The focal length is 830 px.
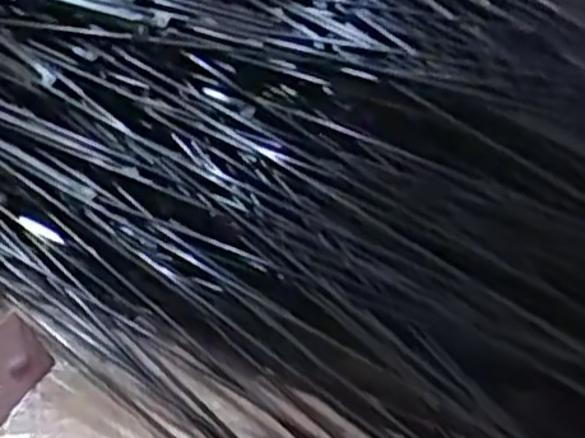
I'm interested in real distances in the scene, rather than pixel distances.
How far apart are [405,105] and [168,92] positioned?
126 millimetres

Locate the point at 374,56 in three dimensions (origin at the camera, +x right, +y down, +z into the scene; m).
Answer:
(0.040, -0.084, 0.450)

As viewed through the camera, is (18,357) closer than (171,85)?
Yes

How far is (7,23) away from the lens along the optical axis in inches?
17.98

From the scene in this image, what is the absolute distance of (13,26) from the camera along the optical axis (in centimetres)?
45.7

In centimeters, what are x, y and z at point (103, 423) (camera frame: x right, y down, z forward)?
(-9.1, 9.9, 38.9)

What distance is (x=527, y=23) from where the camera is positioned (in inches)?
19.80

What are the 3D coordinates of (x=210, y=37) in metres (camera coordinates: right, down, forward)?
(-0.046, -0.101, 0.468)

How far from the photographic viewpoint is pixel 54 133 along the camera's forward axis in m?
0.443

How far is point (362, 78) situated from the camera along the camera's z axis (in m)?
0.442

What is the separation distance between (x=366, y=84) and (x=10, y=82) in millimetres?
193

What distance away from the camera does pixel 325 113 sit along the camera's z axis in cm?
46.0

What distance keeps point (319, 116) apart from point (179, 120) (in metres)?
0.075

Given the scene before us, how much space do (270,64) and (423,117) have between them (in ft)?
0.292

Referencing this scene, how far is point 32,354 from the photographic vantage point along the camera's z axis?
1.313 feet

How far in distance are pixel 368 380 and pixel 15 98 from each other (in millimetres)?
600

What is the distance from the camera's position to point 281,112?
453mm

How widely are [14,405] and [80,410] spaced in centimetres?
3.4

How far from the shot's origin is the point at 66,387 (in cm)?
40.1
